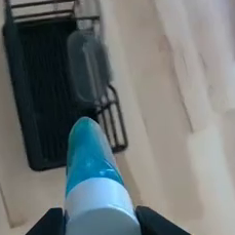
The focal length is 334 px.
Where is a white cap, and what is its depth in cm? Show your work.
Pixel: (93, 187)
Edge pixels: (67, 226), (139, 224)
Size in pixels = √((139 − 67)² + (226 − 224)²) = 72 px
Real size ≈ 2.0 cm
Depth = focal length × real size / size in pixels = 334 × 2.0 / 72 = 9.3 cm
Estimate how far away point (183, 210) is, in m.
0.39
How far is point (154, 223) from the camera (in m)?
0.09
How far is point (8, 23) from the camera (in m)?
0.34
